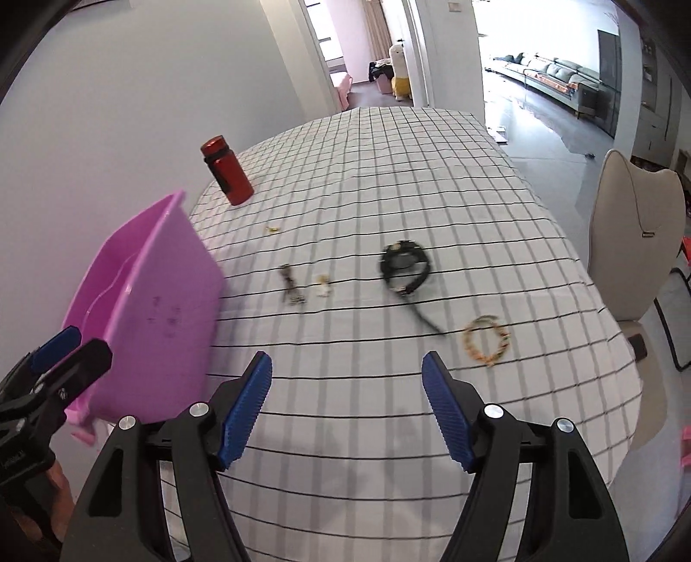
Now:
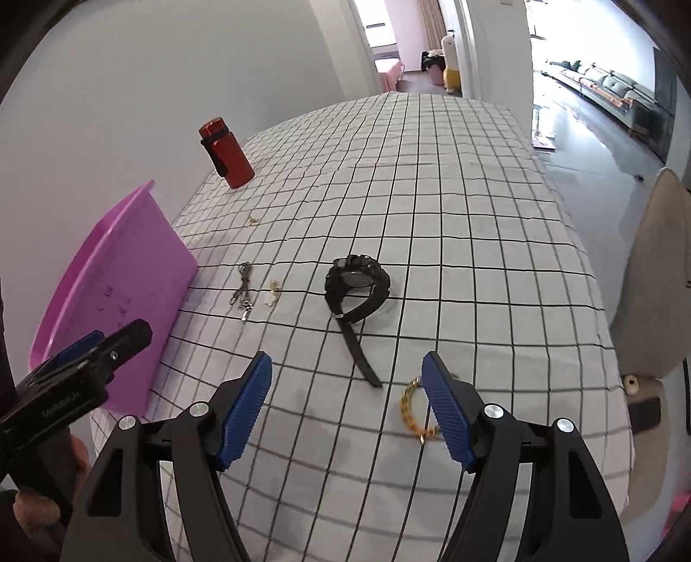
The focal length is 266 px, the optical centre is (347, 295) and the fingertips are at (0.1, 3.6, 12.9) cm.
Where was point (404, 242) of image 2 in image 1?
[424, 231]
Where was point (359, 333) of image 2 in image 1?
[415, 302]
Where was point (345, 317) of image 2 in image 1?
[406, 290]
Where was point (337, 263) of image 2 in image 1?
[391, 248]
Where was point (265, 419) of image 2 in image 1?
[355, 388]
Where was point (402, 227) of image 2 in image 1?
[419, 221]
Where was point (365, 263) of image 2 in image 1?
[411, 246]
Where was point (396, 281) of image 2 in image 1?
[430, 260]
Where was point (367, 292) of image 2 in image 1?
[414, 270]
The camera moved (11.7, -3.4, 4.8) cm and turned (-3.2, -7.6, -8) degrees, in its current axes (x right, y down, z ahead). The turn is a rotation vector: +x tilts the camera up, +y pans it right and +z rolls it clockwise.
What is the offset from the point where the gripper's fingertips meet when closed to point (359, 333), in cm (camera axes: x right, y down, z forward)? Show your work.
In image 1: (415, 302)
Lens distortion: small
Corrected for the turn = (415, 302) rotated by (3.2, 7.6, 8) degrees = (453, 299)
Parallax in x = 453 - 359 = 94 px
Pixels from centre = 453 - 347 = 106 px
Depth = (focal length × move right - pixels from centre × move ahead) / parallax = (266 × 11.7 - 106 × 4.8) / 94 = (3112.2 - 508.8) / 94 = 2603.4 / 94 = 27.7 cm
Right of the camera = (x - centre x) × depth / focal length = (359 - 347) × 27.7 / 266 = 1.2 cm
Down from the camera = (y - centre y) × depth / focal length = (333 - 295) × 27.7 / 266 = 4.0 cm
Offset = (right, down, depth) - fingertips = (1.2, 4.0, 27.7) - (0.1, 3.6, 12.9) = (1.1, 0.4, 14.8) cm
Would the fingertips close on that exact spot? no
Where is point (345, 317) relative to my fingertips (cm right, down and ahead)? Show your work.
In image 1: (406, 290)
Lens distortion: small
Corrected for the turn = (406, 290) rotated by (3.2, 7.6, 8) degrees = (446, 286)
Parallax in x = 446 - 345 = 101 px
Pixels from centre = 446 - 347 = 99 px
Depth = (focal length × move right - pixels from centre × move ahead) / parallax = (266 × 11.7 - 99 × 4.8) / 101 = (3112.2 - 475.2) / 101 = 2637 / 101 = 26.1 cm
Right of the camera = (x - centre x) × depth / focal length = (345 - 347) × 26.1 / 266 = -0.2 cm
Down from the camera = (y - centre y) × depth / focal length = (317 - 295) × 26.1 / 266 = 2.2 cm
Offset = (right, down, depth) - fingertips = (-0.2, 2.2, 26.1) - (0.1, 3.6, 12.9) = (-0.3, -1.4, 13.2) cm
Would the fingertips close on that exact spot? no
